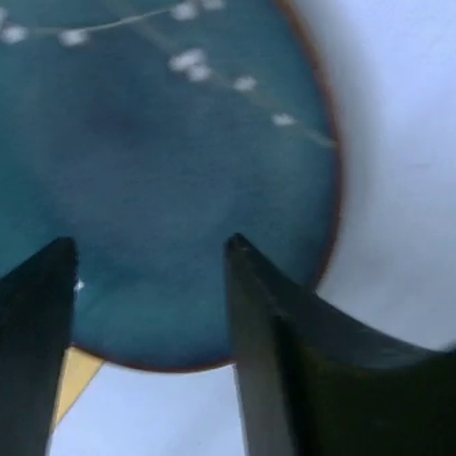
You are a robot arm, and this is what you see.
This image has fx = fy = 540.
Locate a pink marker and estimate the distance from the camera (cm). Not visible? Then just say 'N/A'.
N/A

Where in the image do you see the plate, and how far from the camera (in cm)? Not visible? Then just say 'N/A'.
column 125, row 106, 24 cm

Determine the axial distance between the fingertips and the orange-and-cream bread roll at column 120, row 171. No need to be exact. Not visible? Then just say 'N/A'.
N/A

